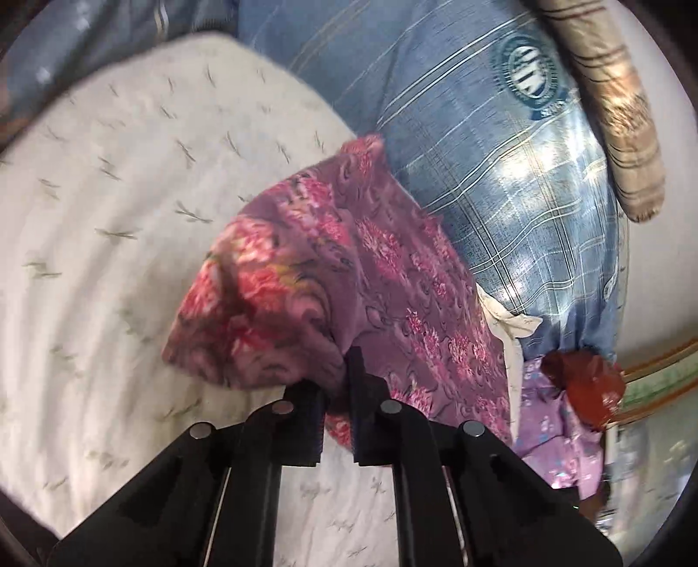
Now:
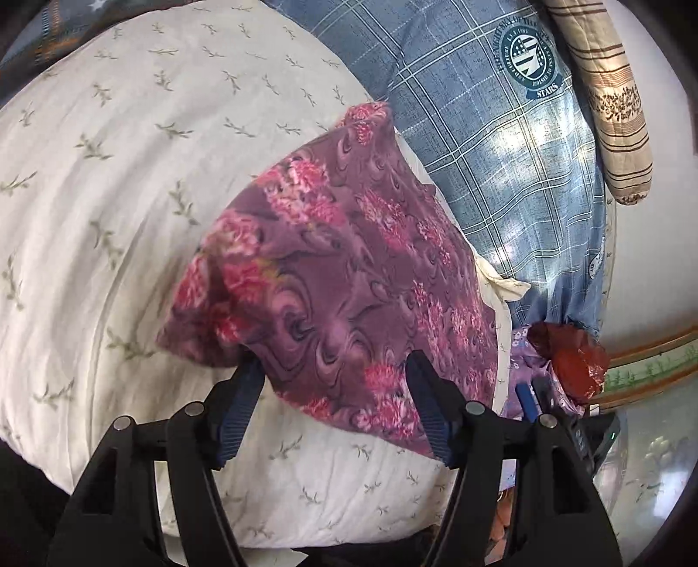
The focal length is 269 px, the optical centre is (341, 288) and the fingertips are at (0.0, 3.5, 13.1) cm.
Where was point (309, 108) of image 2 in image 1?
[284, 164]
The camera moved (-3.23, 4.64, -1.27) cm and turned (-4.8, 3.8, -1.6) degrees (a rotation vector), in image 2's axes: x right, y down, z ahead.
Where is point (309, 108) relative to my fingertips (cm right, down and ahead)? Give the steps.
Match in image 1: (284, 164)
Lens distortion: large, but it mostly cancels out here
Without the rotation = (284, 164) rotated by (4.8, -3.8, 1.6) degrees = (266, 131)
Disparity in x = 266 - 309 = -43 px
Pixels from centre = 266 - 341 = -75 px
Depth = (focal length · move right - pixels from centre · move ahead) / disparity = (269 · (-3.23) - (-75) · (-1.27)) / (-43) = (-868.87 - 95.25) / (-43) = -964.12 / (-43) = 22.4 cm
Right of the camera ≈ -3.2 cm
Down from the camera ≈ -18.0 cm
From the fingertips = (right, down, depth) - fingertips = (-3.2, -18.0, 22.4) - (0.0, 3.5, 13.1) = (-3.2, -21.5, 9.3) cm
Between the fingers? no
